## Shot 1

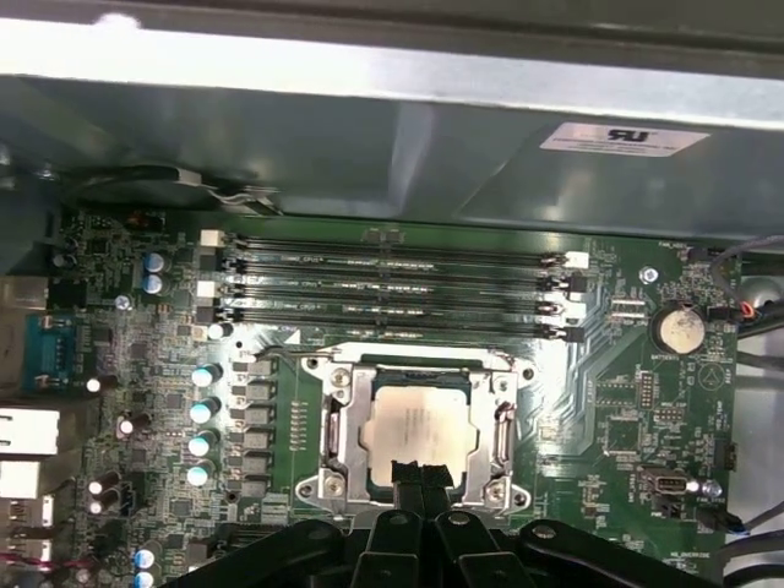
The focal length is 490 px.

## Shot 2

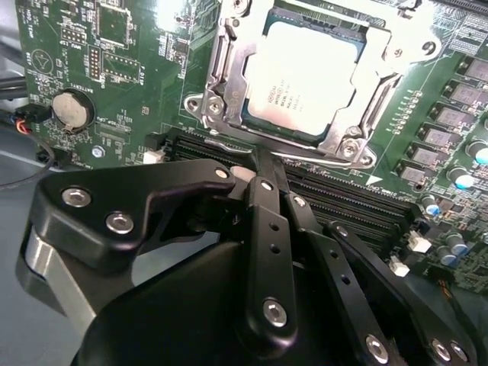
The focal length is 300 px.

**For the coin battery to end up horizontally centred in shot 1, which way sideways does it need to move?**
Left

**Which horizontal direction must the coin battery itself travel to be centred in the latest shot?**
Right

